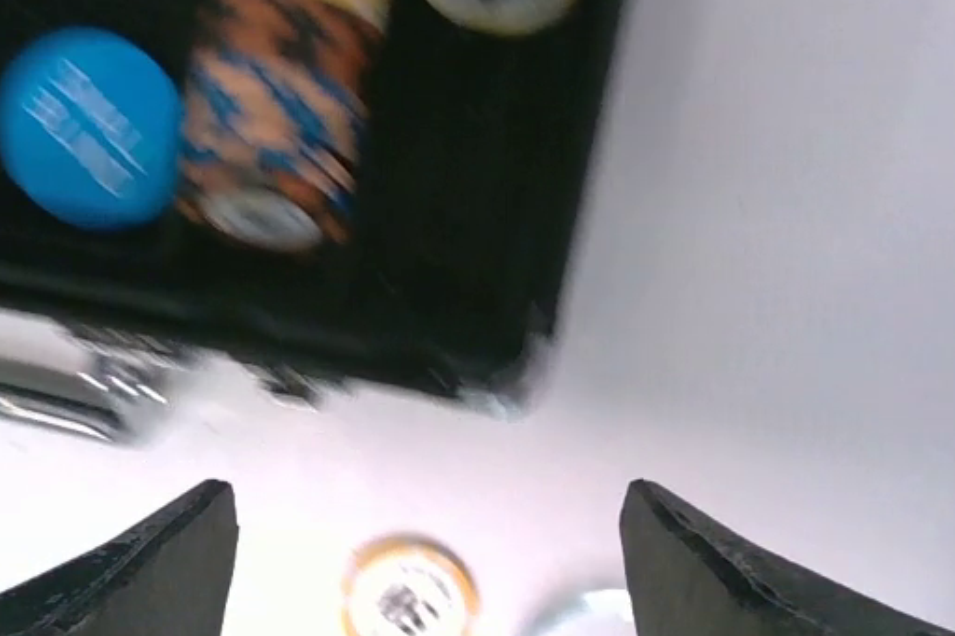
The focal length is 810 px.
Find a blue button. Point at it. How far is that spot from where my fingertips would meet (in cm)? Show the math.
Where the fingertips would meet: at (429, 494), depth ≈ 14.9 cm
Blue button: at (86, 114), depth ≈ 20.9 cm
Forward = object depth - fingertip depth = 20.9 - 14.9 = 6.0 cm
Right of the fingertips ≈ -9.0 cm
Down from the fingertips ≈ -9.2 cm
Total distance = √(forward² + right² + down²) = √(6.0² + (-9.0)² + (-9.2)²) = 14.2 cm
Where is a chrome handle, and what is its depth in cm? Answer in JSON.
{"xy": [120, 383], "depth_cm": 19.8}
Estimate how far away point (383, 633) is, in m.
0.238
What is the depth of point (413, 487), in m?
0.232
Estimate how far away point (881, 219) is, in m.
0.217
